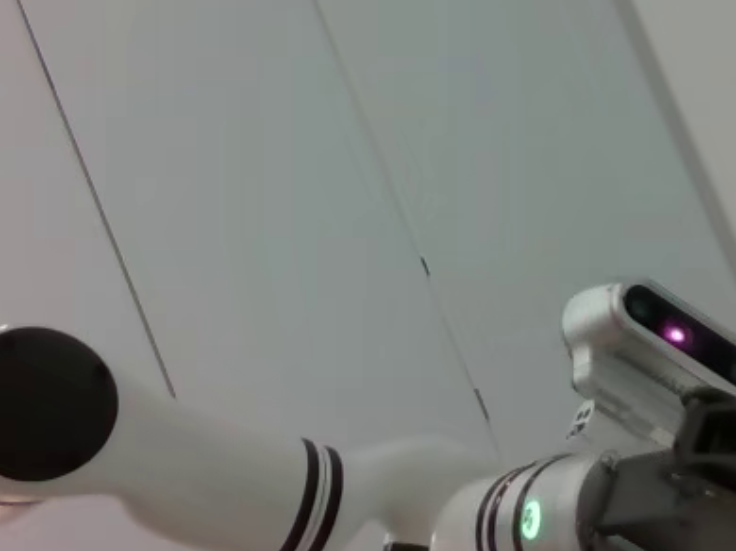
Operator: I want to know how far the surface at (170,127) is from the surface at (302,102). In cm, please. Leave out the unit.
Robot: 17.3
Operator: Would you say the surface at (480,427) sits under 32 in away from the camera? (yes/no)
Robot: no
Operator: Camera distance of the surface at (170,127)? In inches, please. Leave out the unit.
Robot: 58.7
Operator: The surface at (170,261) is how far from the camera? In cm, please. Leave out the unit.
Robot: 148.1
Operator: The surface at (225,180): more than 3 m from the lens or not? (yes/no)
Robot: no
